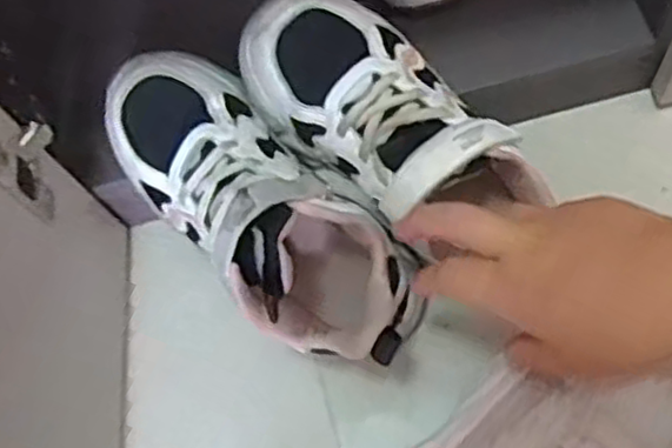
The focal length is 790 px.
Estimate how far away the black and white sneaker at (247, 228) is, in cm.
46.3
